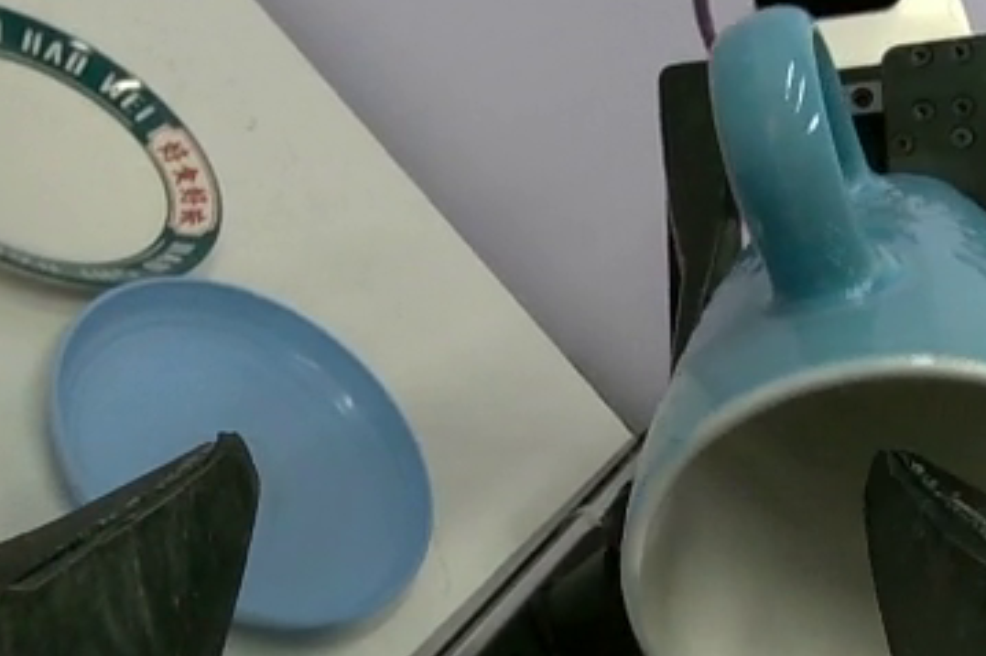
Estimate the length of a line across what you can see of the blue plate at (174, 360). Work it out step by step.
True size ≈ 20.0 cm
Edge pixels: (76, 321), (413, 577)
Size in pixels = √((413 − 76)² + (577 − 321)²) = 423 px
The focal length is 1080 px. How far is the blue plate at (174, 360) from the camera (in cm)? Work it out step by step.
Distance from the camera = focal length × true size / size in pixels = 1080 × 20.0 / 423 = 51.1 cm
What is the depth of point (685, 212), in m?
0.270
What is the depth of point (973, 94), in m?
0.277
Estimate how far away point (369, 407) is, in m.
0.602
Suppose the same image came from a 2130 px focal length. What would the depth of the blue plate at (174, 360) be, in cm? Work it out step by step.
Distance from the camera = focal length × true size / size in pixels = 2130 × 20.0 / 423 = 100.7 cm
